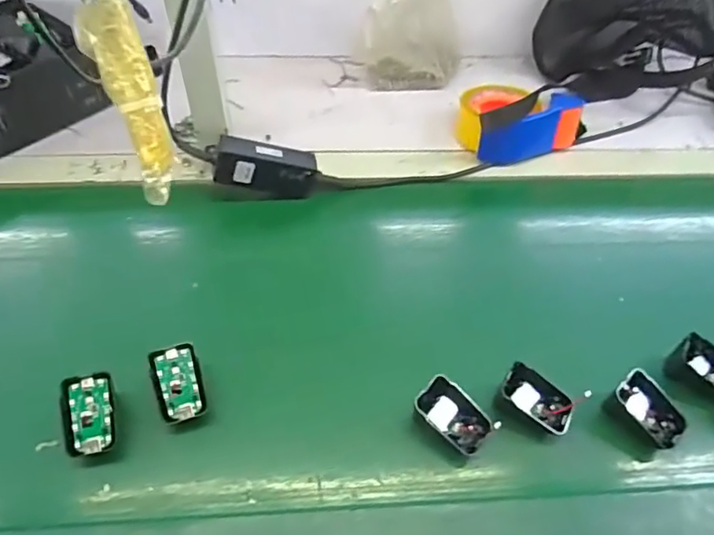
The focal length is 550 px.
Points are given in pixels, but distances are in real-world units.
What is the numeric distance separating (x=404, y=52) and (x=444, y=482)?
1.910ft

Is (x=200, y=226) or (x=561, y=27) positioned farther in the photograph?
(x=561, y=27)

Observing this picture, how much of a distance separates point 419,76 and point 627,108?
0.313 meters

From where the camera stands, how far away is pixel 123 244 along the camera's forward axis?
67.3cm

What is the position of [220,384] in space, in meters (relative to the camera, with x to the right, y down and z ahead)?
(-0.186, 0.160, 0.741)

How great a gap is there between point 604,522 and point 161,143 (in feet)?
1.465

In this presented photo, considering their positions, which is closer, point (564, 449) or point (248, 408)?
point (564, 449)

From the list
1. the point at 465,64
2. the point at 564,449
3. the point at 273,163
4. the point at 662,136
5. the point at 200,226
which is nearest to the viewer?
the point at 564,449

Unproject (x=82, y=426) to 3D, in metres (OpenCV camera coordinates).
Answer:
(-0.239, 0.140, 0.474)

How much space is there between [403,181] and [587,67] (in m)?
0.407

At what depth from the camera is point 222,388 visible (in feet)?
2.439

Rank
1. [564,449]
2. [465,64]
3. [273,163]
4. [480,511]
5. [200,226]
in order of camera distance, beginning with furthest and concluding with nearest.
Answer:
1. [465,64]
2. [200,226]
3. [273,163]
4. [564,449]
5. [480,511]

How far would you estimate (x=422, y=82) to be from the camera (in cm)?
83.7

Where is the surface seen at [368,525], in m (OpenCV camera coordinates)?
(0.009, 0.211, 0.437)

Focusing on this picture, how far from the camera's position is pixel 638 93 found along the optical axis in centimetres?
85.1

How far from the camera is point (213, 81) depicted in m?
0.602

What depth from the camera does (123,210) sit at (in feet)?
2.186

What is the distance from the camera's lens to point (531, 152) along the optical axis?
732 mm

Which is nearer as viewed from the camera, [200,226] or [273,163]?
[273,163]

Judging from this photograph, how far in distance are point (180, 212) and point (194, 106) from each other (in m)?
0.141

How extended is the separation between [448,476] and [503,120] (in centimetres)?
41.9

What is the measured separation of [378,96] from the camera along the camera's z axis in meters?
0.816

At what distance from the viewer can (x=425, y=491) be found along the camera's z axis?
1.530 feet
